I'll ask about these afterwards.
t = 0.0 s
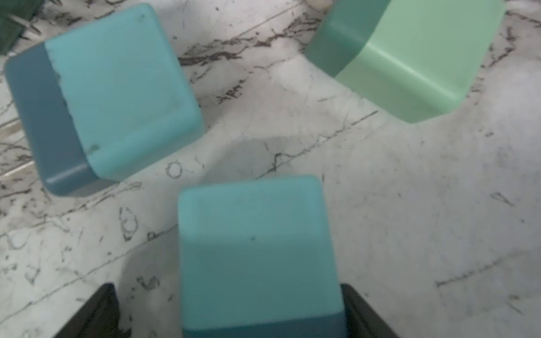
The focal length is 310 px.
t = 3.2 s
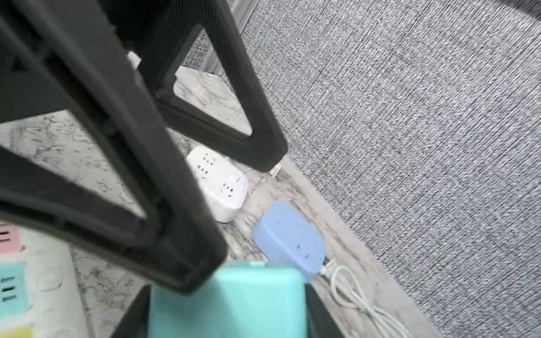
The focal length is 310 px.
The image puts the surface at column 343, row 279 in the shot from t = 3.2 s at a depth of 19 inches.
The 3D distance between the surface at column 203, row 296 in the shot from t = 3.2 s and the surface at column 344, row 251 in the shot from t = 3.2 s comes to 20 inches.
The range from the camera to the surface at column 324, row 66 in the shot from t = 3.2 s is 28 inches.
